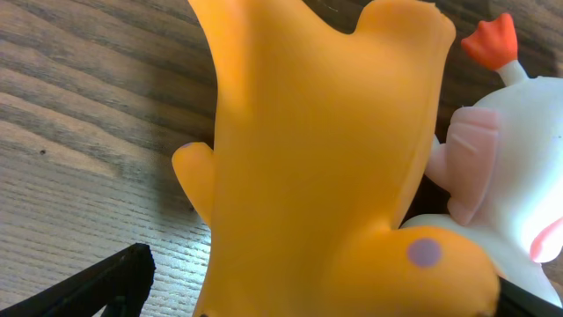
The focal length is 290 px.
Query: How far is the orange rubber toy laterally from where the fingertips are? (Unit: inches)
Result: Right by 0.2 inches
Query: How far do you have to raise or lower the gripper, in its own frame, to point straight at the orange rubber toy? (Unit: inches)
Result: Up by 1.3 inches
